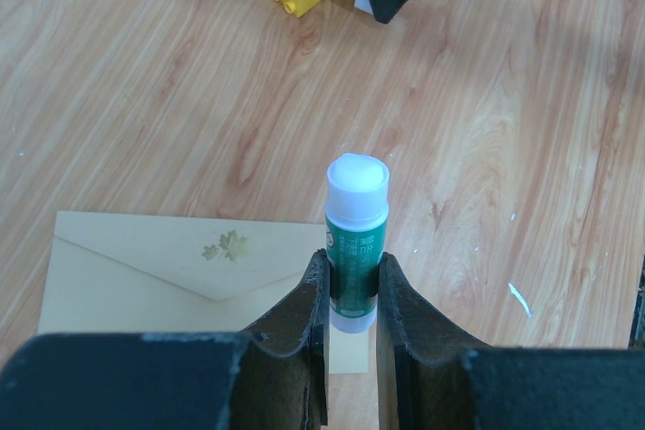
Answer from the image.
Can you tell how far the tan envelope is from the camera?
27.3 centimetres.

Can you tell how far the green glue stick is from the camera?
11.7 centimetres.

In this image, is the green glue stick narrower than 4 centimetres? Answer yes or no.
Yes.

